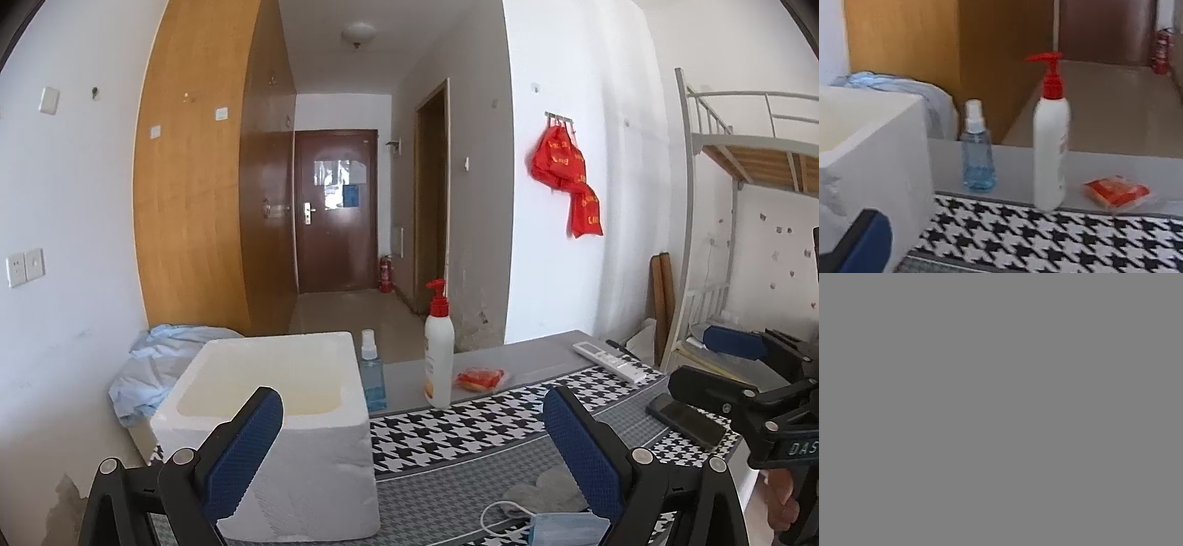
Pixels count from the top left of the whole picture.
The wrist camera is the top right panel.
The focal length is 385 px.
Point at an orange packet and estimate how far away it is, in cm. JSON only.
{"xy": [1115, 189], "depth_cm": 48.1}
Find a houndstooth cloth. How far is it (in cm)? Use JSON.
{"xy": [1069, 243], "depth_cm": 41.7}
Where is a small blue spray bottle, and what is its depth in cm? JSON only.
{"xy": [977, 146], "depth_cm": 49.7}
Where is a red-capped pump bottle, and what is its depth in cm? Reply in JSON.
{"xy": [1051, 143], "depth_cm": 44.1}
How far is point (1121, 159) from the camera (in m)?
0.597
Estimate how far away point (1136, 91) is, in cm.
314.2
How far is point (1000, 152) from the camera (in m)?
0.620
